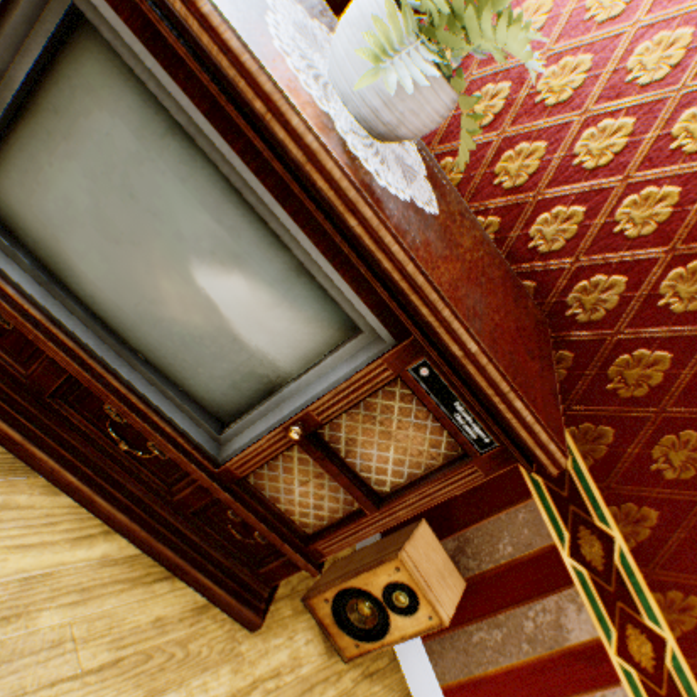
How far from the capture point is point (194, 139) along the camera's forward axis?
1394mm

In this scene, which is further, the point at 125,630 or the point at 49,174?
the point at 125,630

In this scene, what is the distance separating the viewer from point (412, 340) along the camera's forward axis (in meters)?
1.41

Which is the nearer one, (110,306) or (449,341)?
(449,341)

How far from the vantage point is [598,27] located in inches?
91.7

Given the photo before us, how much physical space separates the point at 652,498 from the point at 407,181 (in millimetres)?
1485

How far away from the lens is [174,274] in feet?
5.09

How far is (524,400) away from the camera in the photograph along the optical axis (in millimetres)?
1361

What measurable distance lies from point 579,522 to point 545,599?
1.22ft

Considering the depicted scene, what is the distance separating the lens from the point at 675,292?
1980 millimetres

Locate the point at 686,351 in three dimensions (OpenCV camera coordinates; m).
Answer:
(1.29, 0.01, 1.92)

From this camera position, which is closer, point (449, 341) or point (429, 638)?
point (449, 341)

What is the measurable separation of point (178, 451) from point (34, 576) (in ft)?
1.75

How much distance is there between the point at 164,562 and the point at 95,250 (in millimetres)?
1071

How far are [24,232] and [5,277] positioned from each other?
0.14 m

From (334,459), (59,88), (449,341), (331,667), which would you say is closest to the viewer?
(449,341)

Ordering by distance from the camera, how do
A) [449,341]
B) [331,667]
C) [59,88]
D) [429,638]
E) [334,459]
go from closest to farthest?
[449,341] → [59,88] → [334,459] → [331,667] → [429,638]

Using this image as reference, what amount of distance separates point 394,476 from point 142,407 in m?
0.80

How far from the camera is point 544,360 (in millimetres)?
1773

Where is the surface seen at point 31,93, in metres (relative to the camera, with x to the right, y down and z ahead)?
(-0.74, -0.59, 1.50)

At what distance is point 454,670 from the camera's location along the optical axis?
2.30m

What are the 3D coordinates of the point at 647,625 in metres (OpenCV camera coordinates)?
(1.16, 1.08, 1.85)

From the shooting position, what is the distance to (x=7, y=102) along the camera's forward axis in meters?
1.48
